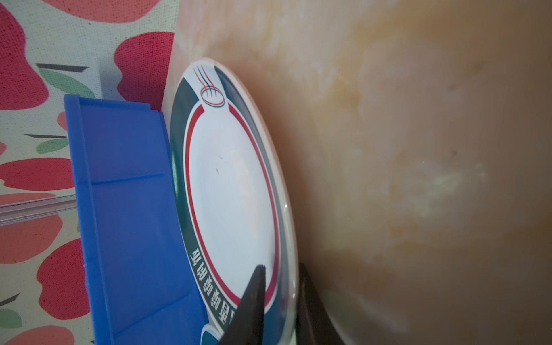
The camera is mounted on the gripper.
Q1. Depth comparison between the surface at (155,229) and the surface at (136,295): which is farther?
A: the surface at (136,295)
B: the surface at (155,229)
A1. B

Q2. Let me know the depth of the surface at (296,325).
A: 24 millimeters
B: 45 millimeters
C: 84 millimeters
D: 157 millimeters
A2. C

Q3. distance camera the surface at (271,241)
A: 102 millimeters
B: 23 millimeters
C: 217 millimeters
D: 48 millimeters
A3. A

